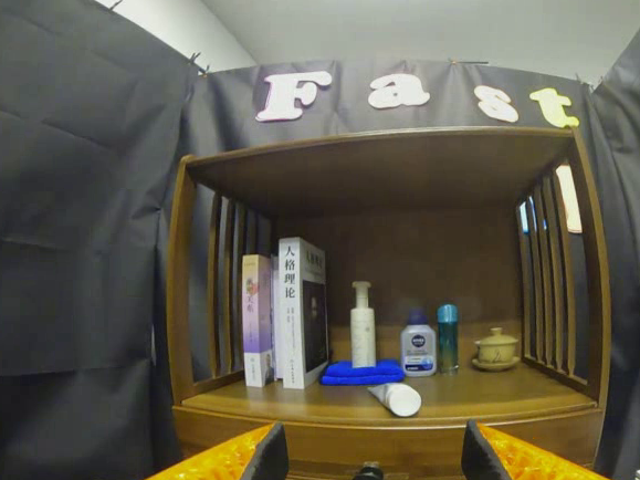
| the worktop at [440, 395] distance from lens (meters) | 0.433 |
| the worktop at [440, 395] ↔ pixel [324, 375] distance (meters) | 0.198 |
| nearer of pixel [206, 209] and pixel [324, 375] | pixel [324, 375] |
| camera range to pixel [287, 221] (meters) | 0.826 |
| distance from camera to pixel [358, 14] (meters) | 1.988 |
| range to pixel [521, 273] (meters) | 0.661 |
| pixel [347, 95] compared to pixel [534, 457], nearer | pixel [534, 457] |
